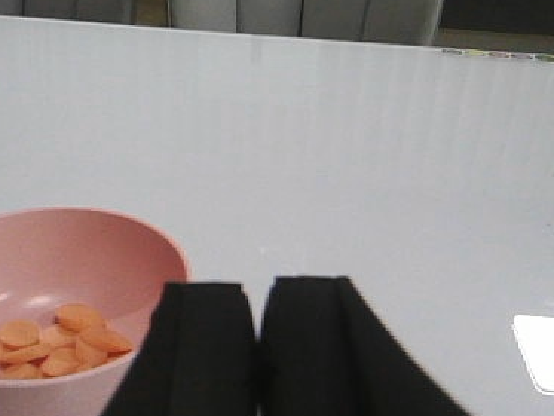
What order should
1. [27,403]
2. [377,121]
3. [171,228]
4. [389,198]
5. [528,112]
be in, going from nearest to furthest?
1. [27,403]
2. [171,228]
3. [389,198]
4. [377,121]
5. [528,112]

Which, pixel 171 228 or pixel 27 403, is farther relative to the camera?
pixel 171 228

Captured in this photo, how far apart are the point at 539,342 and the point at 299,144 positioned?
26.9 cm

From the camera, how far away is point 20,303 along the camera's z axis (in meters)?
0.39

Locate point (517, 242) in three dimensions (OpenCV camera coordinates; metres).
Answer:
(0.166, 0.023, 0.521)

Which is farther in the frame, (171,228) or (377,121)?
(377,121)

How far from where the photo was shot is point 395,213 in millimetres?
542

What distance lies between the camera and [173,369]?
94mm

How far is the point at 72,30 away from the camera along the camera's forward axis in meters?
0.86

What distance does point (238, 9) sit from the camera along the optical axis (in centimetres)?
129.4

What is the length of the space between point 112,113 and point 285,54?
259 mm

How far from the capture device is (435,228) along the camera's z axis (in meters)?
0.53

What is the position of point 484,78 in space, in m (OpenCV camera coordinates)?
(0.229, -0.144, 0.810)

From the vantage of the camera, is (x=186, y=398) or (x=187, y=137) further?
(x=187, y=137)

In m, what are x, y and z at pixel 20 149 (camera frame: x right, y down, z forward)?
(-0.208, -0.047, 0.583)

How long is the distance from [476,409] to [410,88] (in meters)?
0.45

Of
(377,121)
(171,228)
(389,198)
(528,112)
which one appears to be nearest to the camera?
(171,228)

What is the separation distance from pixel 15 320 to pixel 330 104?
0.41 metres

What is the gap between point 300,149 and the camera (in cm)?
62.1

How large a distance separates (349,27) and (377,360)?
1.26 m

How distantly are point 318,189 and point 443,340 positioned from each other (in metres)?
0.17

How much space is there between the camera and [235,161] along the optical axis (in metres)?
0.59

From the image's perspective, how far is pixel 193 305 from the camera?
0.11 meters
